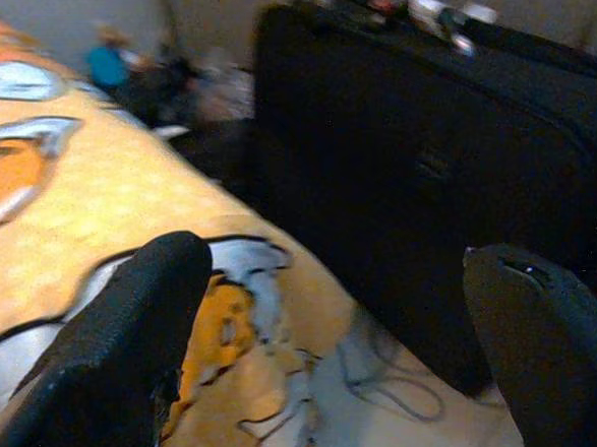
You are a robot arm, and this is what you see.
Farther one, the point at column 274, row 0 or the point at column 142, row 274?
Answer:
the point at column 274, row 0
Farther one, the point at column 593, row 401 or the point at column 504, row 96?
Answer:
the point at column 504, row 96
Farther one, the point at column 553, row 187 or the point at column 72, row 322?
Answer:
the point at column 553, row 187
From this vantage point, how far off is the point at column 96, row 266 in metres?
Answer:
0.253 m
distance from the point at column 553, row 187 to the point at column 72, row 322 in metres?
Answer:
0.500 m
